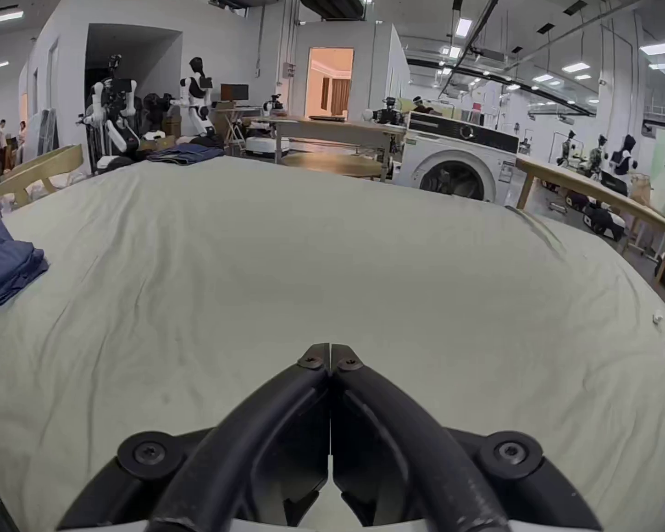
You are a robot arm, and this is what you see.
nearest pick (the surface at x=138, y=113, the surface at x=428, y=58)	The surface at x=138, y=113
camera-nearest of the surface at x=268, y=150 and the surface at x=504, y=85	The surface at x=268, y=150
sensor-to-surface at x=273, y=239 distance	0.5 m
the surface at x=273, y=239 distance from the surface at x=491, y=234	0.5 m
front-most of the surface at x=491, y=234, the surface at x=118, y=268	The surface at x=118, y=268
